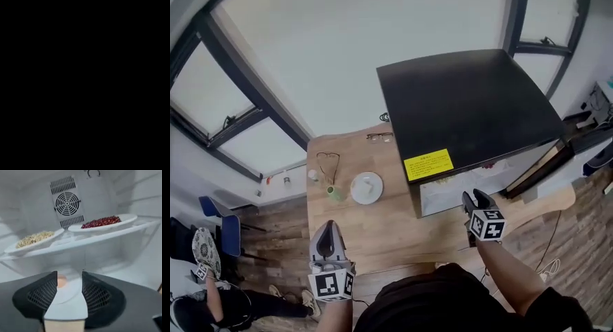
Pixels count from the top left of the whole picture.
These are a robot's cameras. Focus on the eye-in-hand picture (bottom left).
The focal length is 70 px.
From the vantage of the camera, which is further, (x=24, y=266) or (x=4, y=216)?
(x=24, y=266)

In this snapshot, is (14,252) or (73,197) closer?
(14,252)

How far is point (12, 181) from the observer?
113mm

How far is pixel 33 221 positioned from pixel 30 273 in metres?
0.192

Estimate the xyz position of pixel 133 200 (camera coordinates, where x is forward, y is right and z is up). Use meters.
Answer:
(0.150, 0.143, 0.124)

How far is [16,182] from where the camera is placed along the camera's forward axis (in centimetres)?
13.1

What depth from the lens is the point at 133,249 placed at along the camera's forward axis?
0.747ft

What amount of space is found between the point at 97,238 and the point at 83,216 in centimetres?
17.5

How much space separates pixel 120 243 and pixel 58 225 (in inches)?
9.85

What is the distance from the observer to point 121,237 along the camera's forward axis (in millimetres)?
271

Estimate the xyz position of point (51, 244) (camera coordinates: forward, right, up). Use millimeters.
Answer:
(117, -48, 9)

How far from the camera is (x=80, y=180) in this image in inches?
7.33

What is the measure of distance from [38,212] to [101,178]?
0.270 metres

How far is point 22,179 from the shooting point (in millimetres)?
132

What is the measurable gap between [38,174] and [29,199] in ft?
0.325

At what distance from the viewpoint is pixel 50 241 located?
122 millimetres

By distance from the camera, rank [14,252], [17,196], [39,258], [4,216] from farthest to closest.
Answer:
1. [39,258]
2. [17,196]
3. [4,216]
4. [14,252]

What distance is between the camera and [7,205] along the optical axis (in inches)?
5.14

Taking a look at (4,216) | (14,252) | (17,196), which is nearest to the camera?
(14,252)

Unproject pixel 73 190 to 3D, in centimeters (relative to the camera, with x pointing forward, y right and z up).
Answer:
(20.0, -2.1, 20.3)

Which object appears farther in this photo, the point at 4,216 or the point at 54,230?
the point at 54,230

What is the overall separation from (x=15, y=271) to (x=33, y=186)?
0.298 metres

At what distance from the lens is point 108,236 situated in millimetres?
105
